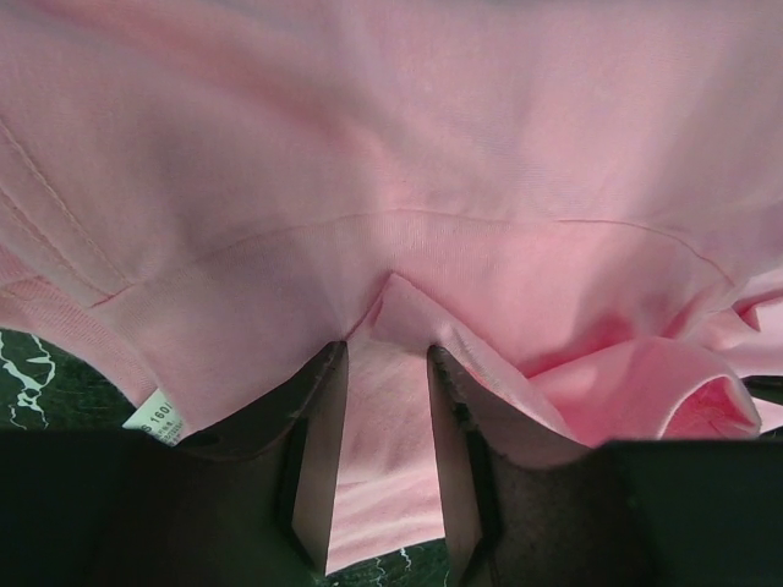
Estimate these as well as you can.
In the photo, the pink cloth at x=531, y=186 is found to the right of the gripper.
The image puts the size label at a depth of 6 inches.
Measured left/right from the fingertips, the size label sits 3 inches to the left.
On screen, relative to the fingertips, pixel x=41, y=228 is higher.
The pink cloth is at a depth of 5 inches.
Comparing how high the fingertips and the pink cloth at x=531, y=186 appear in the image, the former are lower.
